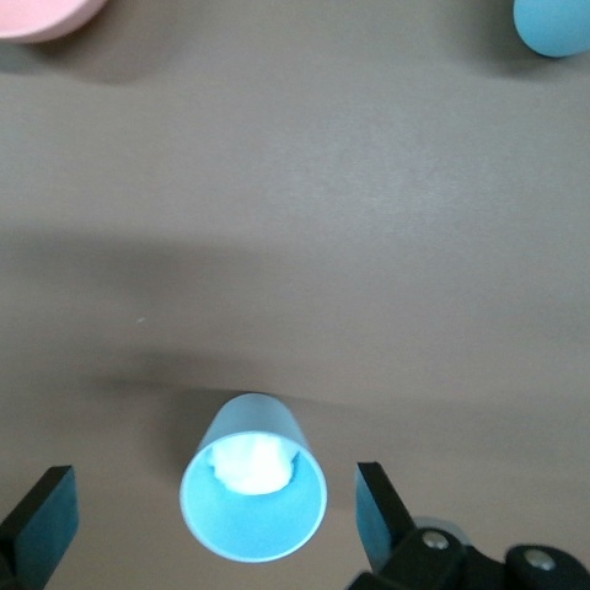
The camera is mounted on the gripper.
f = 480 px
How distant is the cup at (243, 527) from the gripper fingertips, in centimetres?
Roughly 13.9 centimetres
